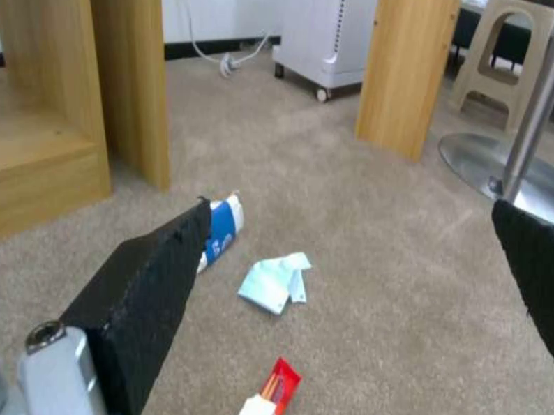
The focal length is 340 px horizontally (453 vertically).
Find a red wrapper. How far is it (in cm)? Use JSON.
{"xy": [280, 386], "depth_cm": 44.6}
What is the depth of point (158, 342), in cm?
8.4
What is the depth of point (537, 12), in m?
1.427
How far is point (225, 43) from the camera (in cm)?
157.0
